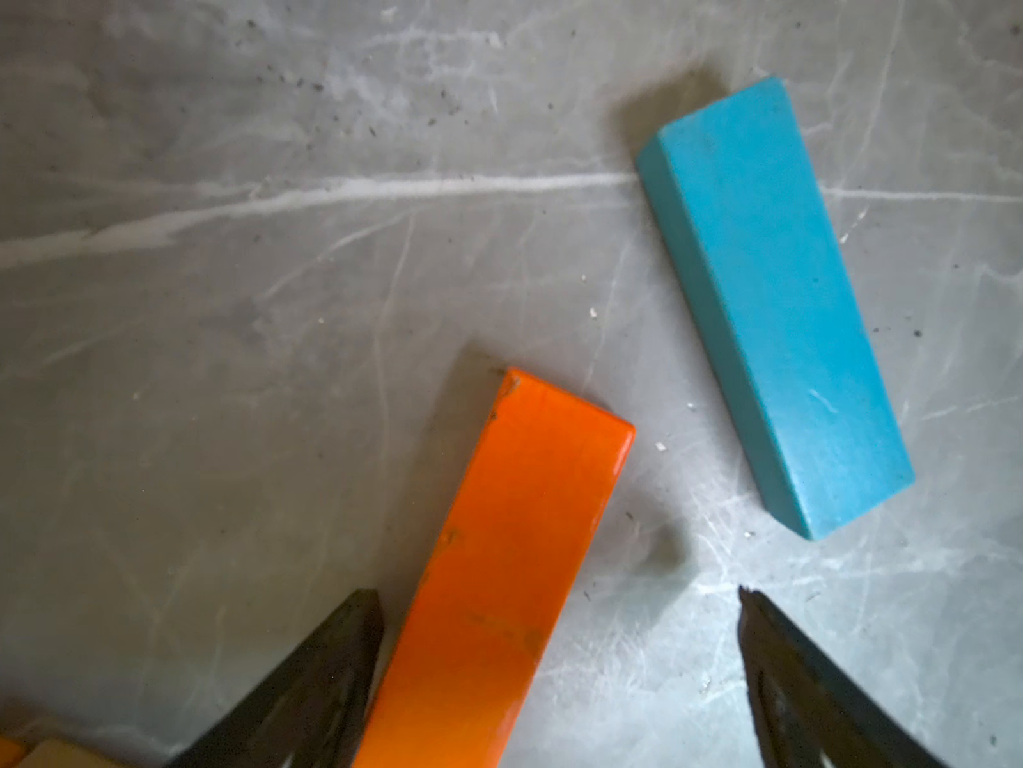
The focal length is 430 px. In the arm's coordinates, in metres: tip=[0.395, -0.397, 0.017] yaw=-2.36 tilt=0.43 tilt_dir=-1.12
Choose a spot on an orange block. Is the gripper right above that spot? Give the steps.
Orange block: at (506, 566)
Going straight down, the gripper lands at: (552, 614)
Error right in the image ≈ -0.011 m
Error up in the image ≈ 0.015 m
Image right, in the arm's axes = (cos(yaw), sin(yaw)) = (cos(-2.36), sin(-2.36)) = (-0.710, -0.704)
Image up, in the arm's axes = (-sin(yaw), cos(yaw)) = (0.704, -0.710)
Move = error right * image right + error up * image up = -0.011 * (-0.710, -0.704) + 0.015 * (0.704, -0.710) = (0.018, -0.003) m
Target = tip + move = (0.395, -0.397) + (0.018, -0.003) = (0.413, -0.400) m
Distance to move = sqrt(0.018^2 + (-0.003)^2) = 0.018 m
Lined up (within 0.02 m)? 0.018 < 0.02, so yes
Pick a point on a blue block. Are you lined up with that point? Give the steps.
Blue block: at (772, 306)
Going straight down, the gripper lands at: (552, 614)
Error right in the image ≈ 0.046 m
Error up in the image ≈ 0.064 m
Image right, in the arm's axes = (cos(yaw), sin(yaw)) = (cos(-2.36), sin(-2.36)) = (-0.710, -0.704)
Image up, in the arm's axes = (-sin(yaw), cos(yaw)) = (0.704, -0.710)
Move = error right * image right + error up * image up = 0.046 * (-0.710, -0.704) + 0.064 * (0.704, -0.710) = (0.012, -0.078) m
Target = tip + move = (0.395, -0.397) + (0.012, -0.078) = (0.407, -0.475) m
Distance to move = sqrt(0.012^2 + (-0.078)^2) = 0.079 m
Lined up (within 0.02 m)? 0.079 >= 0.02, so no
